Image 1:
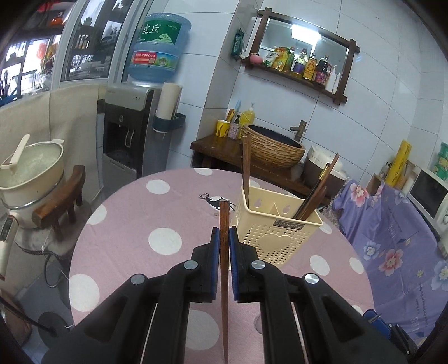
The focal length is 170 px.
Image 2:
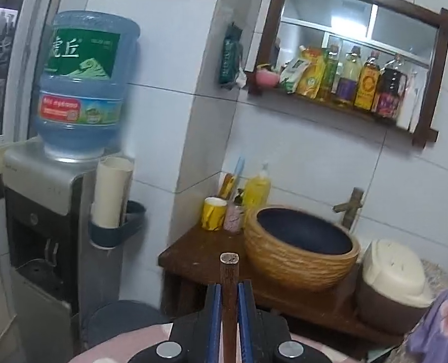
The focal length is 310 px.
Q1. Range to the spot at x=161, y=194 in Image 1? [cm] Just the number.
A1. 44.3

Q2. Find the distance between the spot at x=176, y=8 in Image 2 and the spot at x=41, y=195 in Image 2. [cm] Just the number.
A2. 64.3

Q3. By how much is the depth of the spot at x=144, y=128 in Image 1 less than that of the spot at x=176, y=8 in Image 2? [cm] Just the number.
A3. 10.9

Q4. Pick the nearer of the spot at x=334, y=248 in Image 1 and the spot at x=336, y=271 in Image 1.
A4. spot at x=336, y=271 in Image 1

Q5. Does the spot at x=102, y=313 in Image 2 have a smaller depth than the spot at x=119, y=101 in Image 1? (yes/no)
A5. No.

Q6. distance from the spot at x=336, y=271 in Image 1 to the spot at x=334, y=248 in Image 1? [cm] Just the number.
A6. 9.6

